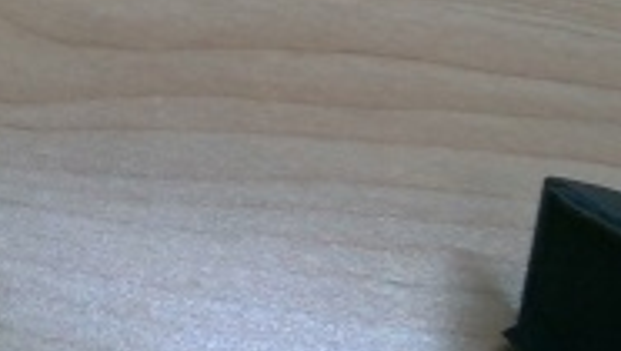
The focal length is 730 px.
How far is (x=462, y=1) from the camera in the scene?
0.450ft

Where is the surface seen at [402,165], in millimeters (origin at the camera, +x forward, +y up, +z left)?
(119, 2, -14)

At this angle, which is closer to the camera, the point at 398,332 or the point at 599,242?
the point at 599,242

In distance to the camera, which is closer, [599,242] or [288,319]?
[599,242]

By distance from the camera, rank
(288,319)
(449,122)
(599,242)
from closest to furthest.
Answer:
(599,242) → (288,319) → (449,122)

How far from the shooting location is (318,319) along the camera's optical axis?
0.346ft

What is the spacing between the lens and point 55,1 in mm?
122

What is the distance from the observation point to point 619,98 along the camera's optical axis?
0.437 feet

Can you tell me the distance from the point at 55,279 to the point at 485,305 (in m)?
0.062

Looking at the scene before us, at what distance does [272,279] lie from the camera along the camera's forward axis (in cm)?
10.7

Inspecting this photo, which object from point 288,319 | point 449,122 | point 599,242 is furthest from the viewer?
point 449,122

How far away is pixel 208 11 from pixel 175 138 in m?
0.026

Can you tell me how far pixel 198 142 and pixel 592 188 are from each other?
55 mm

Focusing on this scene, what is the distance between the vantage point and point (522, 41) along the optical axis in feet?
0.443

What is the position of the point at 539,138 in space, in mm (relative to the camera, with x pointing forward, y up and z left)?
(127, 6, -36)

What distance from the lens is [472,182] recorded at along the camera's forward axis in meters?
0.121

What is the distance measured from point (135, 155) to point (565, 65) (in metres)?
0.075

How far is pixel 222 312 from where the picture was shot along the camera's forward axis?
0.338 ft

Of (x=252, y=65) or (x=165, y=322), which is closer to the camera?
(x=165, y=322)

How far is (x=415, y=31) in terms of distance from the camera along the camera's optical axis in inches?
5.20

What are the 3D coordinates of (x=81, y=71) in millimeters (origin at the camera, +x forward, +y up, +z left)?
(116, 17, 38)

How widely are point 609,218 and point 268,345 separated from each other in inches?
1.77
